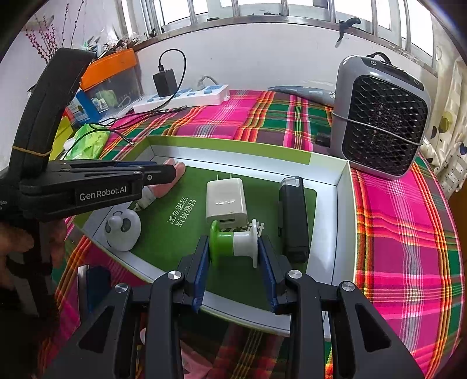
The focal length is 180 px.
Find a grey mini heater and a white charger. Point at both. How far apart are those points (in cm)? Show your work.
Grey mini heater: pixel (380, 138), depth: about 13.1 cm
White charger: pixel (226, 205), depth: about 13.9 cm
Gap across the image: about 17.0 cm
Depth gap = 13.9 - 13.1 = 0.8 cm
Straight-line distance = sqrt(gap across the image^2 + depth gap^2) = sqrt(17.0^2 + 0.8^2) = 17.0 cm
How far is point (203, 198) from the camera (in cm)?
17.4
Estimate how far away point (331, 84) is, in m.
0.397
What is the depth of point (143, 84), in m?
0.544
